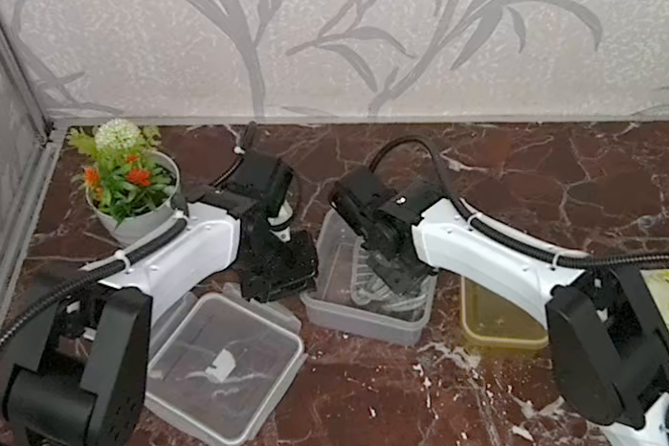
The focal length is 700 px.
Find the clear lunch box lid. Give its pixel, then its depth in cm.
(226, 370), 94.4 cm
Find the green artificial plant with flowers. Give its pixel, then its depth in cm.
(123, 175), 94.3 cm
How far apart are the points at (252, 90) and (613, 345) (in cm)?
81.3
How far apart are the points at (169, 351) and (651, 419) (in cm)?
61.1
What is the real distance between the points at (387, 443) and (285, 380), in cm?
15.1
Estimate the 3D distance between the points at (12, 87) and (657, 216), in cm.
105.9
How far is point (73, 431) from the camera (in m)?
0.51
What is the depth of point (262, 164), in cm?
79.9
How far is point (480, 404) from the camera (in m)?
0.91
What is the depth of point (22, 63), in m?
1.15
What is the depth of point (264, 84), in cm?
121.3
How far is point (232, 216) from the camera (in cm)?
68.7
